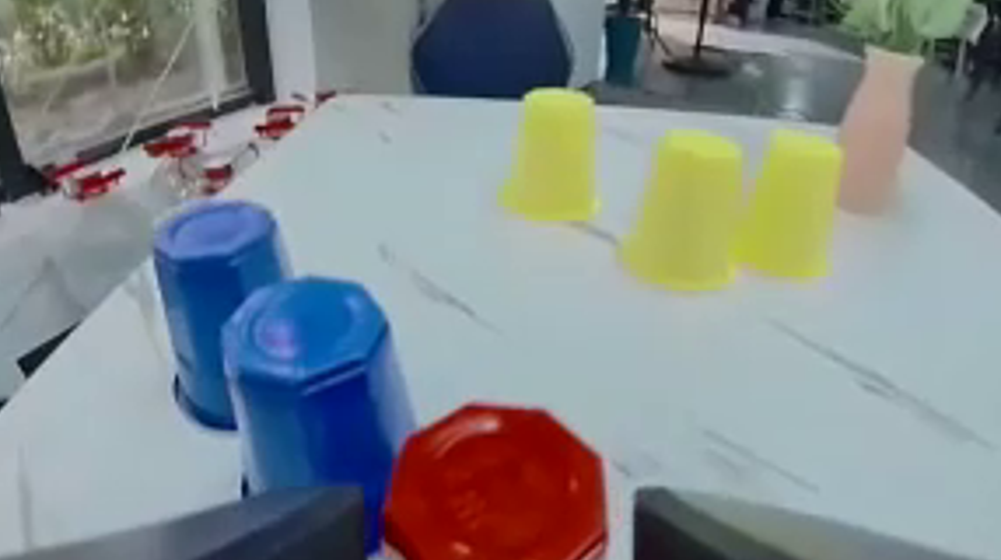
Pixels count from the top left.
the yellow cup near (680, 236) len (centimetres)	8.8
the yellow cup near (680, 236) measured width (centimetres)	5.2
farther item, the yellow cup near (680, 236) vs the blue cup near (215, 257)	yellow cup
